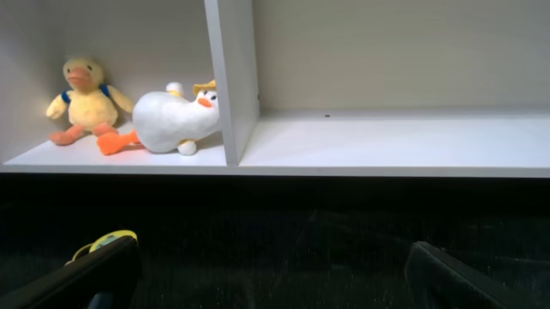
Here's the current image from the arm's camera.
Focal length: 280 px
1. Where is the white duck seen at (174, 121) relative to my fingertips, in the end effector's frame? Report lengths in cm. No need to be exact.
12cm to the left; 5cm down; 24cm forward.
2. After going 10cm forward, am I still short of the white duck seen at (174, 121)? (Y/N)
Y.
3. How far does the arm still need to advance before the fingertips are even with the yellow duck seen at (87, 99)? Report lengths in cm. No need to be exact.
About 32cm.
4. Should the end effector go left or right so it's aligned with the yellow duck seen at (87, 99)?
Left.
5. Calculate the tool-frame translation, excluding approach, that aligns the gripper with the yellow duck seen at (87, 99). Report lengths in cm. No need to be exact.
28cm to the left; 5cm down.
